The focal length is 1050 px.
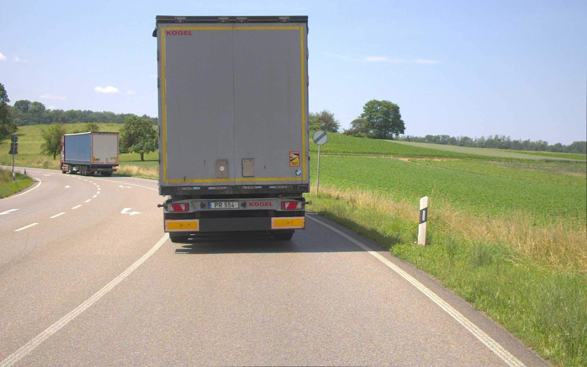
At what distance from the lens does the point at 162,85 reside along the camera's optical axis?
16928 mm

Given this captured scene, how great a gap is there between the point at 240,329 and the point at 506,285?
4.32 metres

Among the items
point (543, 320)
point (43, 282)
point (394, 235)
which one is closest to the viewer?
point (543, 320)

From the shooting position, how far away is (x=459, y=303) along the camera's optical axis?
11.6 m

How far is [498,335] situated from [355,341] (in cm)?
134

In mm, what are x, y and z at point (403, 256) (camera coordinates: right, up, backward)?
(1814, -1235, -16987)

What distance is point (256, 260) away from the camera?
16.7m

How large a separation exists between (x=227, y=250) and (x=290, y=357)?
33.6ft

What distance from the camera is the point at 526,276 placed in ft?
44.9

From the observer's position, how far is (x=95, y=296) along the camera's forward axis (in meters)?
12.2

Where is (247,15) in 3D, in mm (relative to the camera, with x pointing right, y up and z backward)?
(-717, 2654, -17056)

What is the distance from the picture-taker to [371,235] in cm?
2175

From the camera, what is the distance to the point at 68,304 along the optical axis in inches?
452

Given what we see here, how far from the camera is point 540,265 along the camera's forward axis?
48.3 feet

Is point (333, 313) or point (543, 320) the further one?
point (333, 313)

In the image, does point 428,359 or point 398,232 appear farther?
point 398,232

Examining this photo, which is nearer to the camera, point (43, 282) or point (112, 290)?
point (112, 290)

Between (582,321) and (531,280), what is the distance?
385cm

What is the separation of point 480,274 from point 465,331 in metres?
4.78

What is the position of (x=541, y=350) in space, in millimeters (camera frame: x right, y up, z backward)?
(2076, -1413, -8703)

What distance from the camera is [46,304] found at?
11.6 m

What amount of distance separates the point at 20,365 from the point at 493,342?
398 centimetres

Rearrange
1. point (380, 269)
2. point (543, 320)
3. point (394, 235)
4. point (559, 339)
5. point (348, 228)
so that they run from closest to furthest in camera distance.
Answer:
point (559, 339), point (543, 320), point (380, 269), point (394, 235), point (348, 228)
